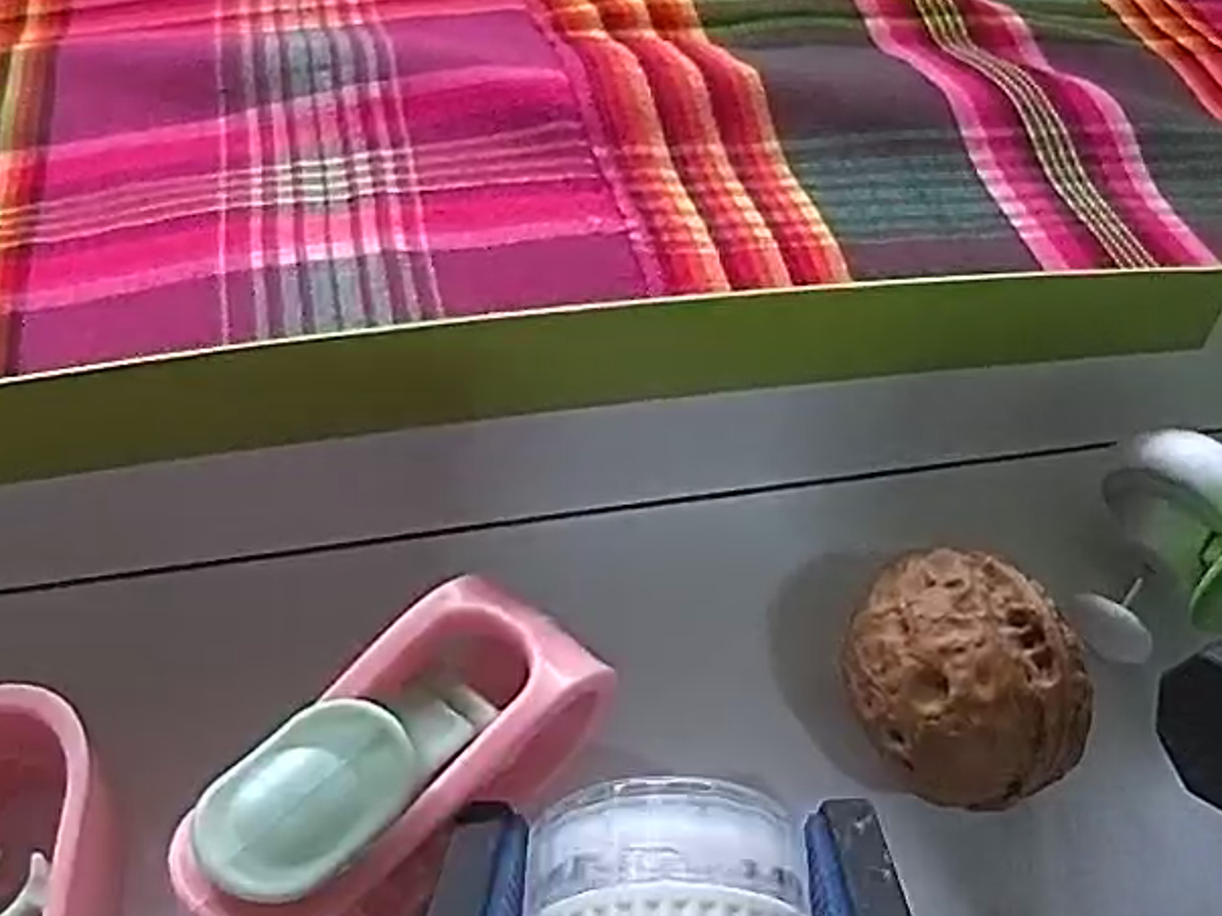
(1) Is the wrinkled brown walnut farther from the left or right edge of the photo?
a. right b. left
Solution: b.
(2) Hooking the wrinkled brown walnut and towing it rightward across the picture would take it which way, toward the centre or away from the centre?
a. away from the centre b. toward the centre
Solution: a.
